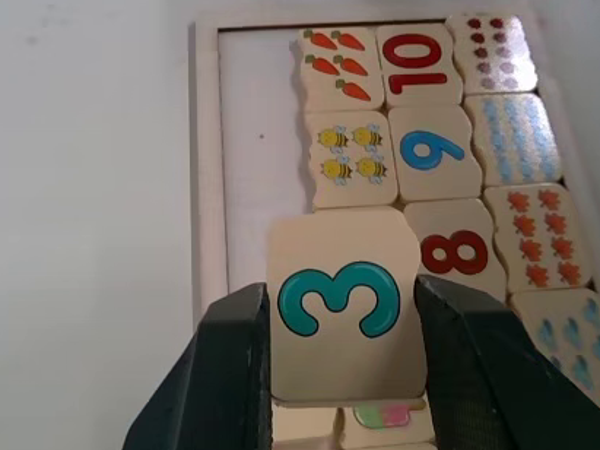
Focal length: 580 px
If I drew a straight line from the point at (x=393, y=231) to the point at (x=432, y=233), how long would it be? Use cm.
Approx. 8.2 centimeters.
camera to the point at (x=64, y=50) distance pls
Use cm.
Approx. 20.9 centimeters.
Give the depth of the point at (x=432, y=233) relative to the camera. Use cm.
Approx. 18.2 centimeters.
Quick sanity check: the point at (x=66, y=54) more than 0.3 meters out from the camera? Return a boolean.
False
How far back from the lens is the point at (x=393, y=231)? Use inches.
Approx. 4.1 inches.
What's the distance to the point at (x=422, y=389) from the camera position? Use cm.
Approx. 9.3 centimeters.
